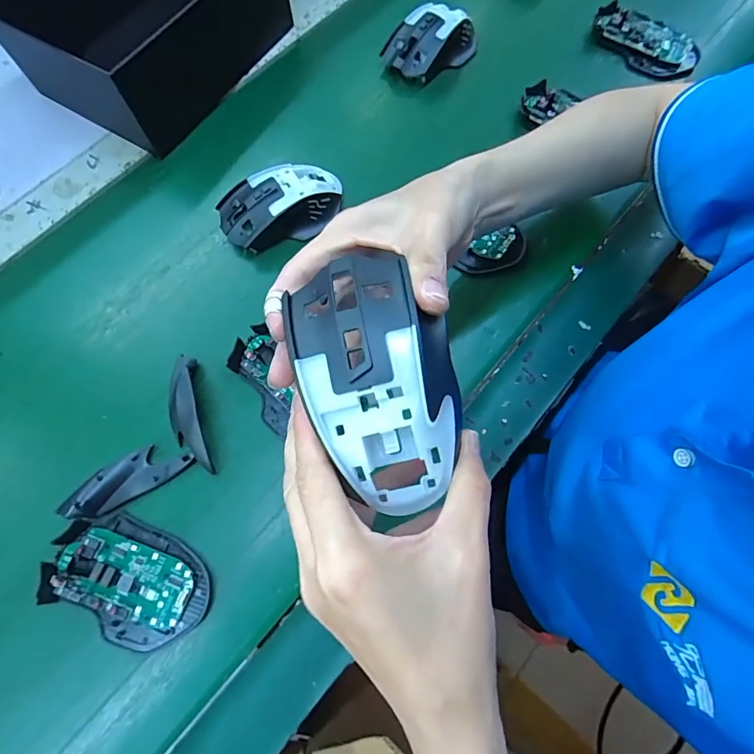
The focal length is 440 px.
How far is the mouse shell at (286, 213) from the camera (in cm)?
40.0
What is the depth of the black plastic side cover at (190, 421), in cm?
34.5
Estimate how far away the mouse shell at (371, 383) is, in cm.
19.3
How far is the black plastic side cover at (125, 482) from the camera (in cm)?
33.1
